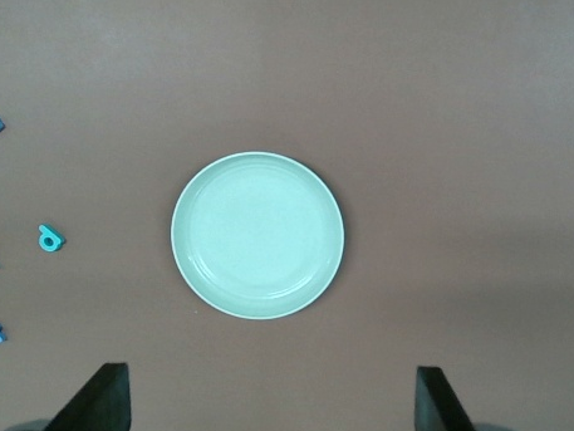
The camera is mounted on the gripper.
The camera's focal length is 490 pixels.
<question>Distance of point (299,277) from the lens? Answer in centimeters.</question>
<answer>about 58.6 cm</answer>
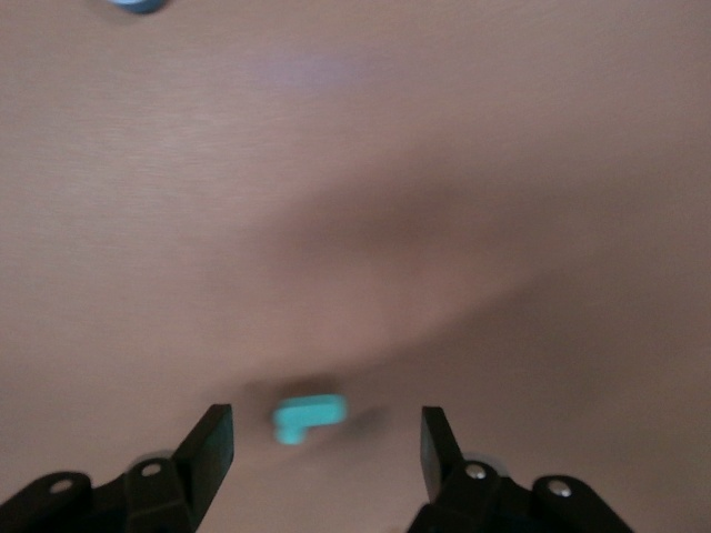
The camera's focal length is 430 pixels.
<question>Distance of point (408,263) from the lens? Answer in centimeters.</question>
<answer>about 16.9 cm</answer>
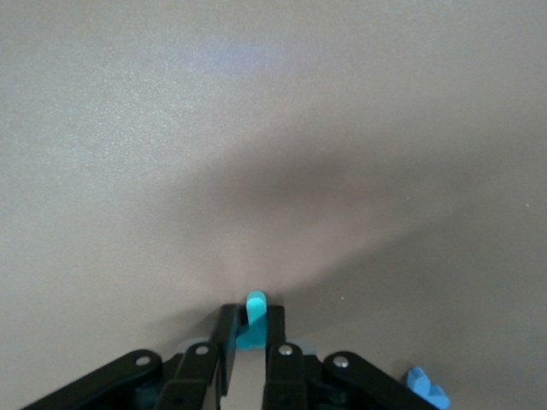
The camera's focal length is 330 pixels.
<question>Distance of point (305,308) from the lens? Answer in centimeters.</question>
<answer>about 15.9 cm</answer>
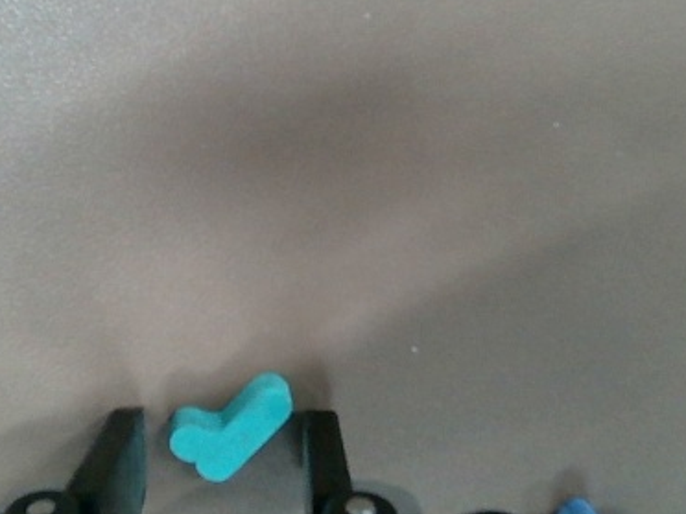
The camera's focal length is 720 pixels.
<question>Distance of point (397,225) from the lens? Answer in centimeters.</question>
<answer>about 15.3 cm</answer>
